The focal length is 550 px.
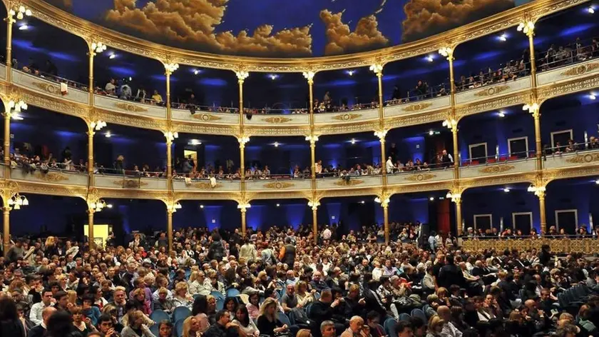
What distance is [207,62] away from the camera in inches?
1276

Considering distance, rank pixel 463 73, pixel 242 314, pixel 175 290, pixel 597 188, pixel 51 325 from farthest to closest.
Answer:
pixel 463 73
pixel 597 188
pixel 175 290
pixel 242 314
pixel 51 325

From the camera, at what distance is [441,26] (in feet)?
100

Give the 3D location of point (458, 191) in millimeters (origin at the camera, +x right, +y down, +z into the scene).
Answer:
(8358, 1215, 28969)

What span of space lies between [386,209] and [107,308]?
2381 cm

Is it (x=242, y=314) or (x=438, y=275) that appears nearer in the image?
(x=242, y=314)

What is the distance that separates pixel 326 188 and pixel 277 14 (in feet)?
37.1

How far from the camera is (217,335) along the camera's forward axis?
7.73 m

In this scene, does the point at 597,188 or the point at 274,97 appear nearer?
the point at 597,188

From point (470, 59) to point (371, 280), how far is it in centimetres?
2403

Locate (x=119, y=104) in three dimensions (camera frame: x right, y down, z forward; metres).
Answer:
(-9.21, -3.27, 28.27)

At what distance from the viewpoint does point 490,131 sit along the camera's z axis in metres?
31.0

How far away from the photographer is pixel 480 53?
31.2 meters

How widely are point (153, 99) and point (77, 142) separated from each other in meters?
4.64

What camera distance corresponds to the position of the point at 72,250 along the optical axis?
19922 mm

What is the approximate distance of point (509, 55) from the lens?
30453 mm

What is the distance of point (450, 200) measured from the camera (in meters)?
32.6

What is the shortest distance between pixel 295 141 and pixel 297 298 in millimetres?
25087

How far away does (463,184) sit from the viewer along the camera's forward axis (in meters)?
28.9

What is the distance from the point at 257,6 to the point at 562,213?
20.9 meters

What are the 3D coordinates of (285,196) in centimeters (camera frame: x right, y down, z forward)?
(-83, 167, 3281)

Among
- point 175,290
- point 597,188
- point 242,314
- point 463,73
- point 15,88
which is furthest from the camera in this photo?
point 463,73

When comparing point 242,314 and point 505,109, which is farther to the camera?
point 505,109
